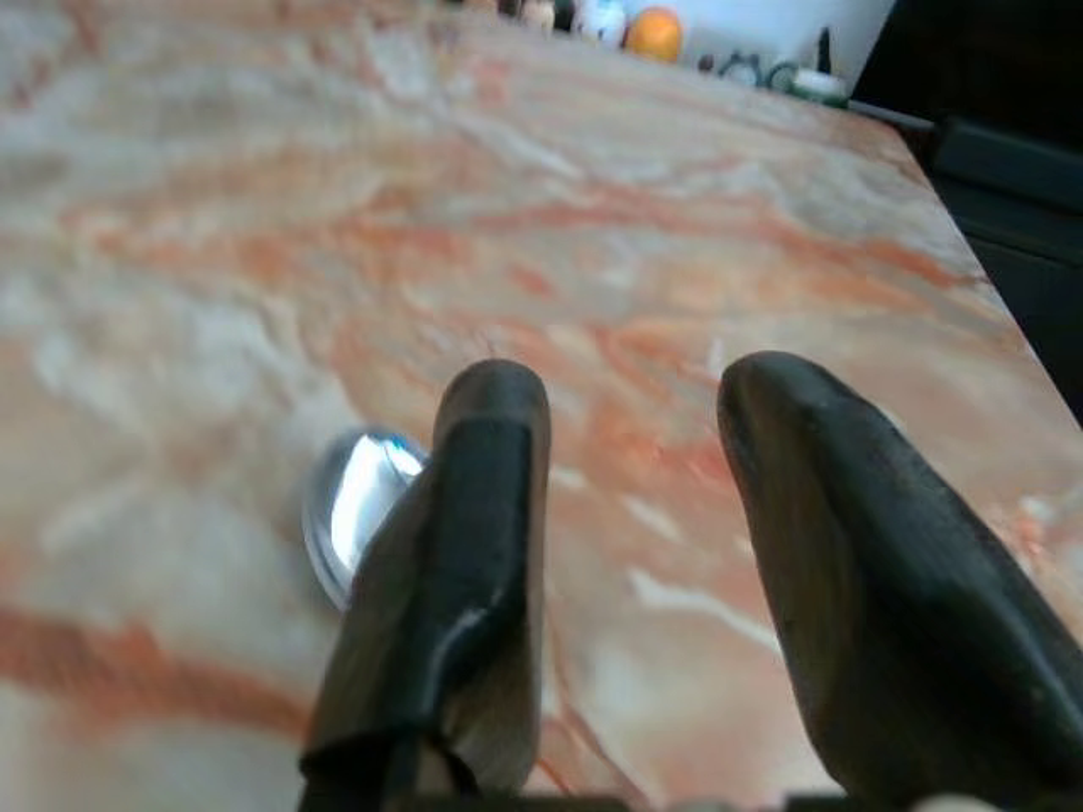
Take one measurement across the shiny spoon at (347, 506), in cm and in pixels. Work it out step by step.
Real size ≈ 4.3 cm
Edge pixels: (313, 567), (389, 431)
Size in pixels = √((389 - 313)² + (567 - 431)²) = 156 px
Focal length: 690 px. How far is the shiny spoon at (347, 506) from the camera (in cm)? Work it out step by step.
Depth = focal length · real size / size in pixels = 690 · 4.3 / 156 = 19.0 cm
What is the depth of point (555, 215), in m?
0.379
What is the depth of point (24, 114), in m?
0.349
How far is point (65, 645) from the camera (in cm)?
15.4
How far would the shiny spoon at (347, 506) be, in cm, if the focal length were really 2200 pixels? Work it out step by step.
Depth = focal length · real size / size in pixels = 2200 · 4.3 / 156 = 60.6 cm
